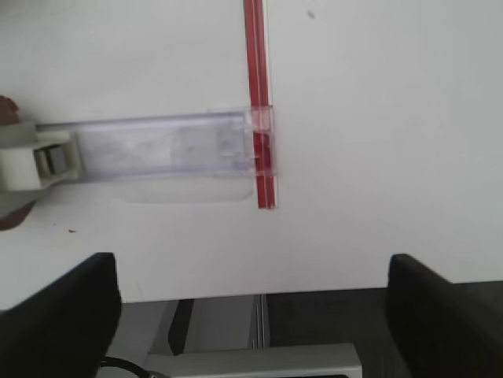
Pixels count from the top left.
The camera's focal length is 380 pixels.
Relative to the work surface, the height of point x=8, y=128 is 3.1 centimeters.
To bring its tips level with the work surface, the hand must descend 11.1 centimeters.
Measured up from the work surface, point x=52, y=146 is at 2.4 centimeters.
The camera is 21.8 centimeters above the work surface.
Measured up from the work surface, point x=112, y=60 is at 0.0 centimeters.
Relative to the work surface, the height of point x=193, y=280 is 0.0 centimeters.
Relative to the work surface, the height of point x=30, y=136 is 1.6 centimeters.
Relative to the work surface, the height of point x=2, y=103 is 2.9 centimeters.
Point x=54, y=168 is 2.8 centimeters above the work surface.
